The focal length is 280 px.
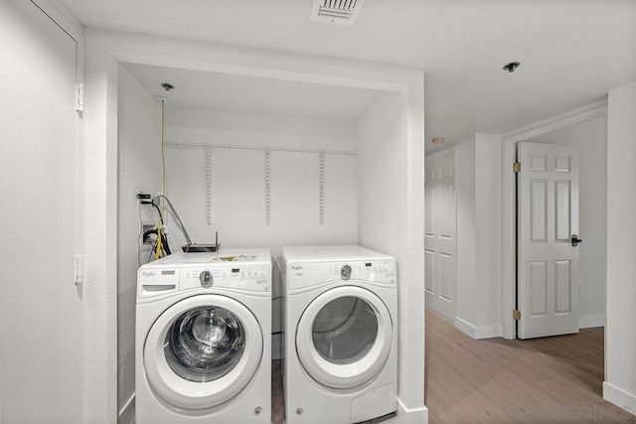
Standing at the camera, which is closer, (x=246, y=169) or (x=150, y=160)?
(x=150, y=160)

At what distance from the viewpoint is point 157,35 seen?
4.58 ft

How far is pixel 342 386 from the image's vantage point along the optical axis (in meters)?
1.58

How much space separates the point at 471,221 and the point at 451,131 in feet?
3.15

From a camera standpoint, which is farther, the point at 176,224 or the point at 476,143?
the point at 476,143

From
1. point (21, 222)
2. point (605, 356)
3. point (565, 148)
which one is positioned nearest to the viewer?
point (21, 222)

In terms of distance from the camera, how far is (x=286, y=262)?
1.65 m

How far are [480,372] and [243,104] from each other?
2878 millimetres

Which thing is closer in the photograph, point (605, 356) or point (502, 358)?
point (605, 356)

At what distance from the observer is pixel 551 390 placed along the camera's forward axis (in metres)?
2.00

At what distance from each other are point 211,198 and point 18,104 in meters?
1.37

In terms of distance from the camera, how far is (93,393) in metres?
1.38

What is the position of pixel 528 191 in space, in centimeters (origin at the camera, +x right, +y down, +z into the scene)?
(212, -21, 280)

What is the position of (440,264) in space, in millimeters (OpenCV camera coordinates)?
(1520, 653, 3432)

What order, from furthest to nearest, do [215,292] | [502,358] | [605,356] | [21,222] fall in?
[502,358], [605,356], [215,292], [21,222]

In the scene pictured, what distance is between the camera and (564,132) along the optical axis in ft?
9.78

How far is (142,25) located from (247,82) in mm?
645

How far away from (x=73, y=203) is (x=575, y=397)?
10.8 ft

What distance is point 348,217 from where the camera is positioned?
2600 millimetres

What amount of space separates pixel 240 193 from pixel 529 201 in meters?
2.83

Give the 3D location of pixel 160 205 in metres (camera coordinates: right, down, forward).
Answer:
(-1.24, -0.05, 2.19)

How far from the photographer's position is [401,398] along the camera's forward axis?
5.58 ft

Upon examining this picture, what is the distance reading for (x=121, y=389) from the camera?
5.07ft
